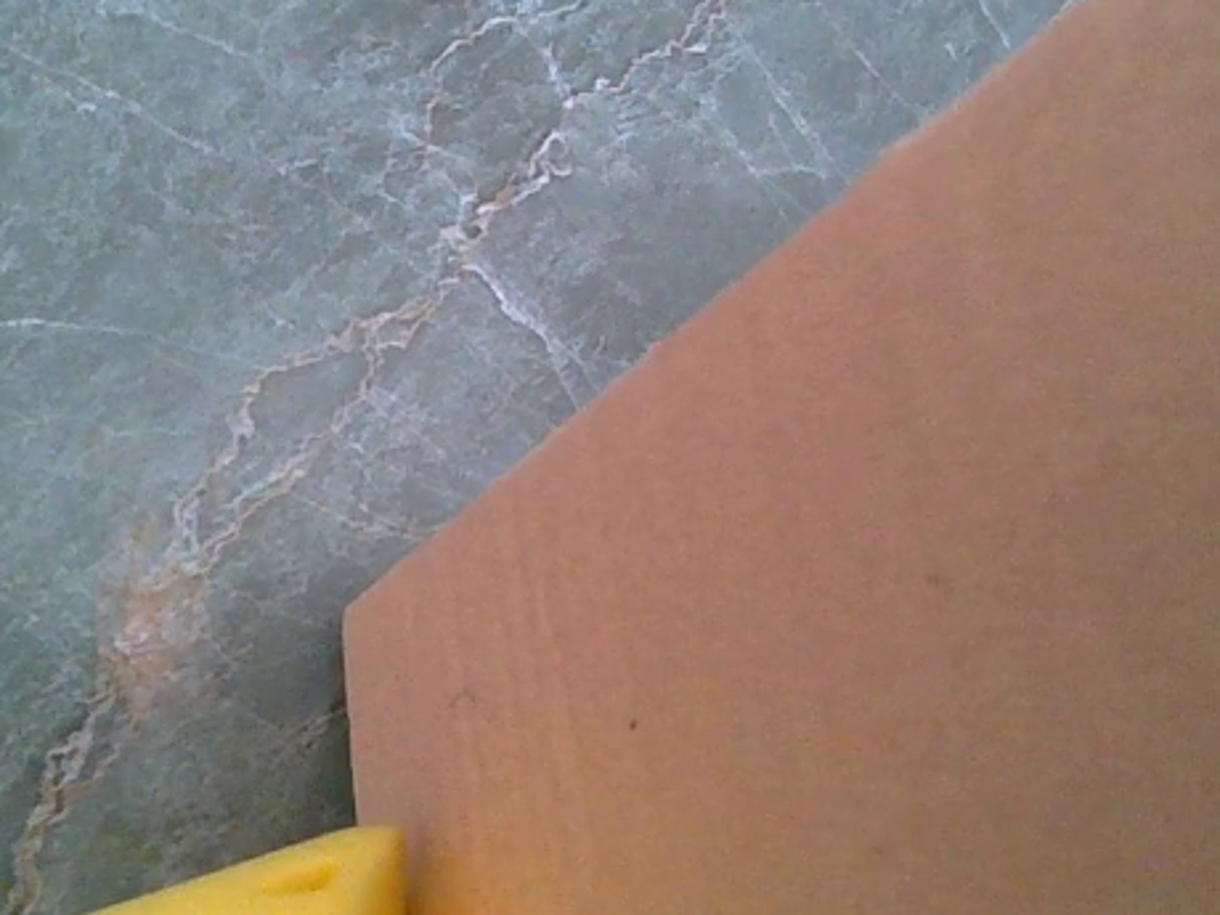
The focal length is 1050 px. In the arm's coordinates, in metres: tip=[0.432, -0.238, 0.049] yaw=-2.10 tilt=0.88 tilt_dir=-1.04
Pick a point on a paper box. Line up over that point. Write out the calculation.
Paper box: at (908, 590)
Where the gripper would land: (427, 831)
Error right in the picture: about -0.010 m (measured in the arm's xy plane; from this camera angle, the point appears right of the landing spot)
Error up in the picture: about 0.015 m
Picture right, in the arm's axes = (cos(yaw), sin(yaw)) = (cos(-2.10), sin(-2.10)) = (-0.505, -0.863)
Picture up, in the arm's axes = (-sin(yaw), cos(yaw)) = (0.863, -0.505)
Move = error right * picture right + error up * picture up = -0.010 * (-0.505, -0.863) + 0.015 * (0.863, -0.505) = (0.018, 0.001) m
New position = tip + move = (0.432, -0.238) + (0.018, 0.001) = (0.450, -0.237) m
Distance to move = sqrt(0.018^2 + 0.001^2) = 0.018 m
Lined up to begin with (within 0.02 m)? 0.018 < 0.02, so yes
